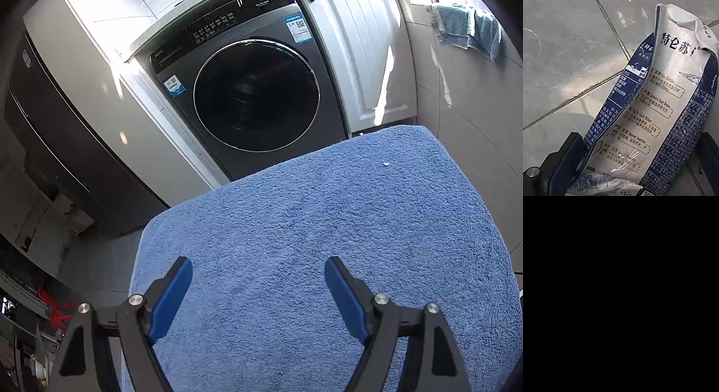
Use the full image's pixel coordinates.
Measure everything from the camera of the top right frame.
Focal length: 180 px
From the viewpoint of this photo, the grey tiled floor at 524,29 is 16 cm away.
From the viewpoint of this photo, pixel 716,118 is 12 cm away.
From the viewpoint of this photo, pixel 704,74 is 10 cm away.
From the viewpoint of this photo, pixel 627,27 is 14 cm away.
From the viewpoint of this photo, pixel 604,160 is 10 cm away.
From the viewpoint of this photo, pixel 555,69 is 15 cm away.
